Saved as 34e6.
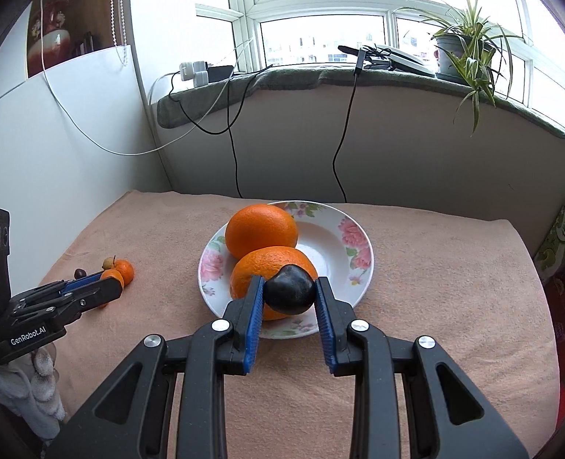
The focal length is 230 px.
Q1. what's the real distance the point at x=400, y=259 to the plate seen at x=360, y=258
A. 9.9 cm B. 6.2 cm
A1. B.

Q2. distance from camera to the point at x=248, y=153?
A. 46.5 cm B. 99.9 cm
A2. A.

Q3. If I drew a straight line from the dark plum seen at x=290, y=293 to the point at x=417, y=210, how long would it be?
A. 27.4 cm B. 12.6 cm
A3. A.

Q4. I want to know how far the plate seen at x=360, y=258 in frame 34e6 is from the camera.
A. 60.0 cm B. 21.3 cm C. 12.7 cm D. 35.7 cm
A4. B.

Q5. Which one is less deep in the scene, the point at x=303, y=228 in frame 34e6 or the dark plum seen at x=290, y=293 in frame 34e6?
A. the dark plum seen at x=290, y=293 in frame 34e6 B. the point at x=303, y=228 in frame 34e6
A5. A.

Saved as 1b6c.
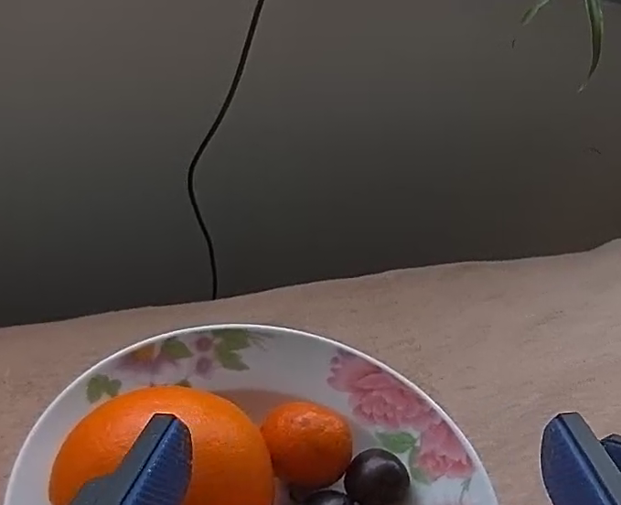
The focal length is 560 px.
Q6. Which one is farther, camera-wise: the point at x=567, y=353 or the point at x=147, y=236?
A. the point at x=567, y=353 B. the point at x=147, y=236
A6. B.

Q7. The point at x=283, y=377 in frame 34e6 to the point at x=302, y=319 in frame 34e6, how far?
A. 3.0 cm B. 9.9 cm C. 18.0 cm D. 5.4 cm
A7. D.

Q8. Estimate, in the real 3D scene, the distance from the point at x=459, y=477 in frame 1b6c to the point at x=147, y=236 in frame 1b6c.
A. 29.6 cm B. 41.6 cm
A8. A.

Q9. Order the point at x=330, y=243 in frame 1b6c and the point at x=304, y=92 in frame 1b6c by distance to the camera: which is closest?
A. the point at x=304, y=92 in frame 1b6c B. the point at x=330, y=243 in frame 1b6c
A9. A.

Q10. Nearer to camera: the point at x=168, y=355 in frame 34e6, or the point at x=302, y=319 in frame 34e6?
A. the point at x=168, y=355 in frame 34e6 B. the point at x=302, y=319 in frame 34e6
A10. A.

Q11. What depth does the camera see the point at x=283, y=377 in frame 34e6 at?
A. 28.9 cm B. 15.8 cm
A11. B.

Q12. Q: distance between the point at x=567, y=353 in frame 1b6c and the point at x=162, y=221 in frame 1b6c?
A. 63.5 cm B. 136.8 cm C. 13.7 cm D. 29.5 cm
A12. D.

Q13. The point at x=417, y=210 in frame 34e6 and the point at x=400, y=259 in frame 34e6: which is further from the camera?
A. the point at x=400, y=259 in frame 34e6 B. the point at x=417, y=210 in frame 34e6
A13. B.

